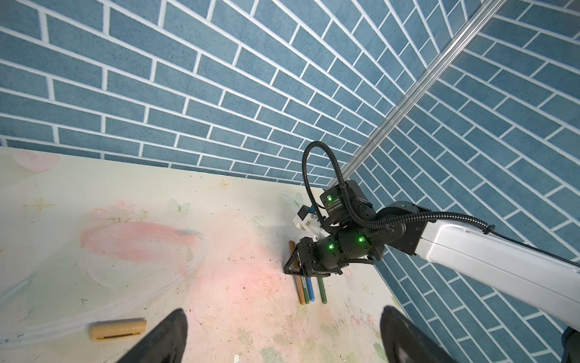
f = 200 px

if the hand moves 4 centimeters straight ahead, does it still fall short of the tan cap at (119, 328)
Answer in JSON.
{"estimate": true}
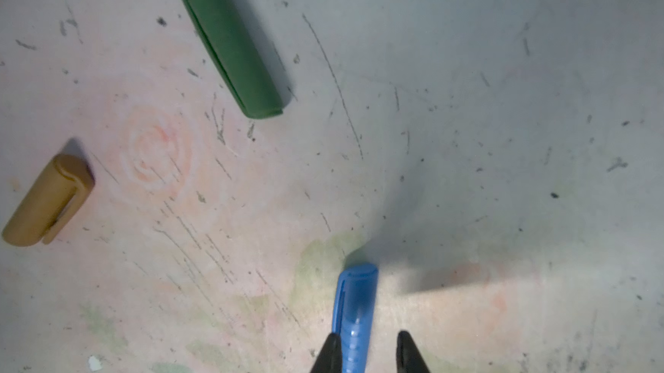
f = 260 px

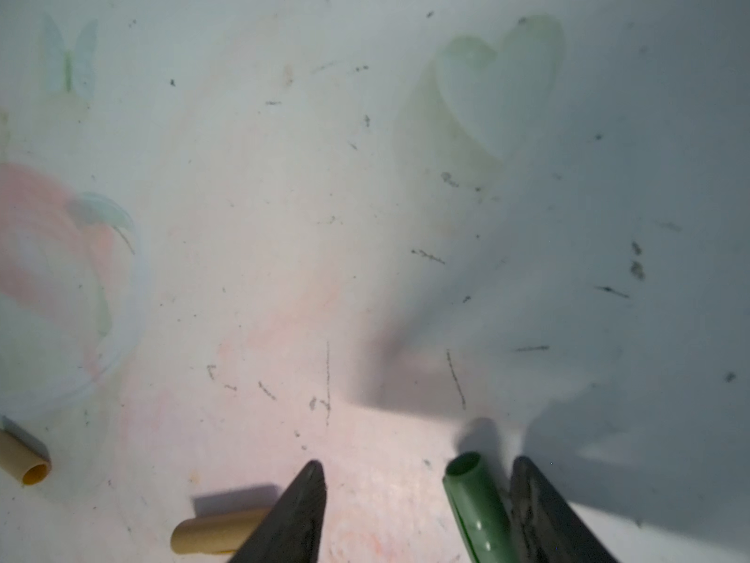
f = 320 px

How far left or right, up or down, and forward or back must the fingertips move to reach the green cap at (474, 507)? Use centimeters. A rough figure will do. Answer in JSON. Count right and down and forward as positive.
{"right_cm": 2, "down_cm": 1, "forward_cm": 0}
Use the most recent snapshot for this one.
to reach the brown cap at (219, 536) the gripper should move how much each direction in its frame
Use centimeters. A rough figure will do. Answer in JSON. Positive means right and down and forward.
{"right_cm": -8, "down_cm": 6, "forward_cm": 2}
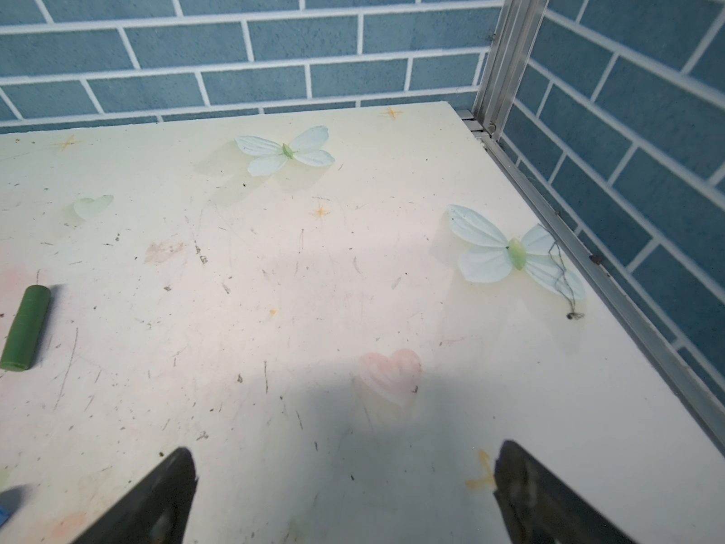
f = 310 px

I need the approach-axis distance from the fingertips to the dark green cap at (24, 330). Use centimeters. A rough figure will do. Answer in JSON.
{"estimate_cm": 10}
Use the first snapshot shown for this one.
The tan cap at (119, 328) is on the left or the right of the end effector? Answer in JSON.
{"estimate": "left"}
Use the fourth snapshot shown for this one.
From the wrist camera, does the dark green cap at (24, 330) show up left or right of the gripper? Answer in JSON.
{"estimate": "left"}
